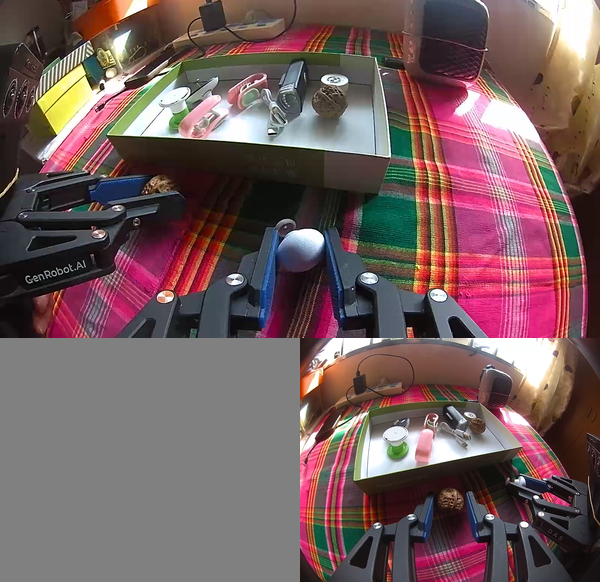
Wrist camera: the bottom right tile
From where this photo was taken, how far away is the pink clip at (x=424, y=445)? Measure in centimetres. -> 14.1
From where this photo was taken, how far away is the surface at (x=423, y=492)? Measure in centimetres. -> 13.0
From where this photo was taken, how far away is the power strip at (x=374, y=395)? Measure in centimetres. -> 25.7
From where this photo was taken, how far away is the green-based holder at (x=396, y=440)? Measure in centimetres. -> 12.5
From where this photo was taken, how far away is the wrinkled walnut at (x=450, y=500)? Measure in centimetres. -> 10.6
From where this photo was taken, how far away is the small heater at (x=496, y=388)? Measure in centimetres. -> 25.1
